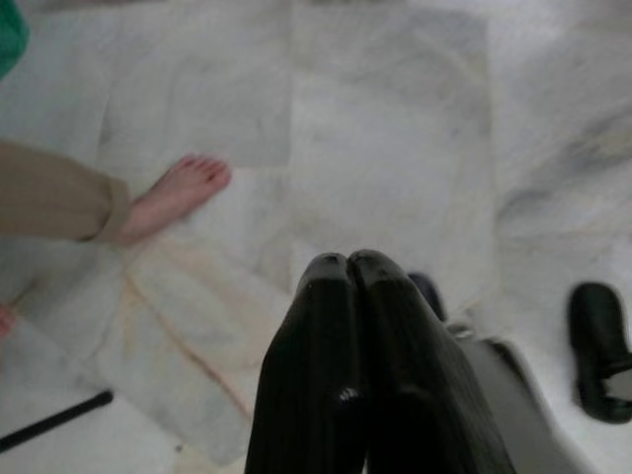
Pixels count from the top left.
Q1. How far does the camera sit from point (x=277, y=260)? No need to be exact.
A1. 67 centimeters

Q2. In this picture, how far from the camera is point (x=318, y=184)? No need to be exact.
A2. 67 centimeters

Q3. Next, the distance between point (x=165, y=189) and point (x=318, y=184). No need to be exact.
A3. 26 centimeters

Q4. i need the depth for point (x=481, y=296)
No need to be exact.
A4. 61 centimeters

